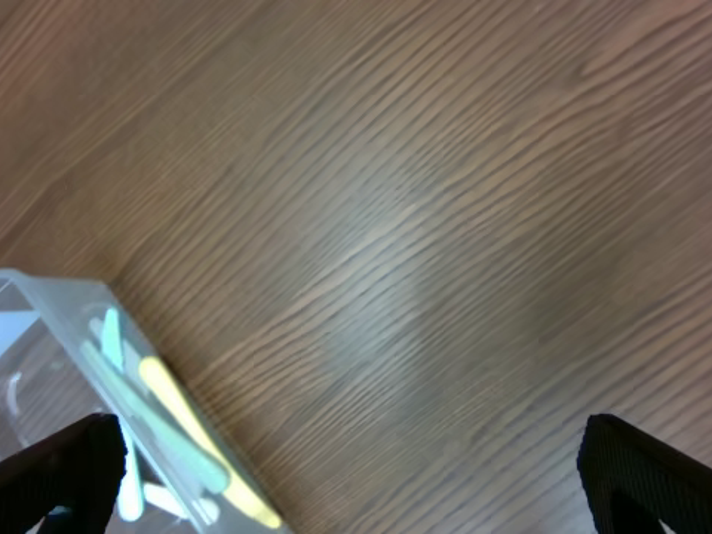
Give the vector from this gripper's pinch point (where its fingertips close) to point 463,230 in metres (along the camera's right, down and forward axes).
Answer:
(0.083, -0.062, 0.267)

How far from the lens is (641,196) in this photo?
13.36 inches

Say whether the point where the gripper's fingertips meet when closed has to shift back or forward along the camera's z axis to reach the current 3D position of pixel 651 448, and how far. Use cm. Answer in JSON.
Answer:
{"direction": "back", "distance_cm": 1.9}

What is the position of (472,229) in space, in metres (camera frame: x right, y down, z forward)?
(0.087, -0.028, 0.360)

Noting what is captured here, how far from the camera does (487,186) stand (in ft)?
1.175

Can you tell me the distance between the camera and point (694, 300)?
1.094ft

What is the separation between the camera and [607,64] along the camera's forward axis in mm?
343

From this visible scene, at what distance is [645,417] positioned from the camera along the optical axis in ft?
1.114

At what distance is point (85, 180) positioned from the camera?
1.383 ft

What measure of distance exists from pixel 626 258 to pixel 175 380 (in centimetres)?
35.8

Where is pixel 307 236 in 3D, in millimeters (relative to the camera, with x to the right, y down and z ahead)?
(-38, -24, 384)

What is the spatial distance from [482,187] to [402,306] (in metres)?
0.107

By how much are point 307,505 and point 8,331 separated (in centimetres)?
28.6

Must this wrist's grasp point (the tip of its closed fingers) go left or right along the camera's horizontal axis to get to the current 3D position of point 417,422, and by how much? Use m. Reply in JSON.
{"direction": "right", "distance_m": 0.049}

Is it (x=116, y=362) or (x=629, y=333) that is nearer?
(x=629, y=333)

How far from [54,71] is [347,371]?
376mm

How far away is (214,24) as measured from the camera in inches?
15.63

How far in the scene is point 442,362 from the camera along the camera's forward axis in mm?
365

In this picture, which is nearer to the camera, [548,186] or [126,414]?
[126,414]

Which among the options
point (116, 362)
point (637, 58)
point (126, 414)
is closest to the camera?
point (126, 414)

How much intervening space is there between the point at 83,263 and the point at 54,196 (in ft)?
0.224

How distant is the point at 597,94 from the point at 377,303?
0.219 meters

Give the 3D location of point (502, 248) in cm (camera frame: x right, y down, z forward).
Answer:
(10.7, -1.4, 35.7)

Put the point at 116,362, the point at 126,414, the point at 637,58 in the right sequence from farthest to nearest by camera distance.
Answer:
the point at 116,362 → the point at 637,58 → the point at 126,414

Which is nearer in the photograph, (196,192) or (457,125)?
(457,125)

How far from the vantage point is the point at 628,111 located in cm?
34.0

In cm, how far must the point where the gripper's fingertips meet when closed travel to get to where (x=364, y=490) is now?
31.5
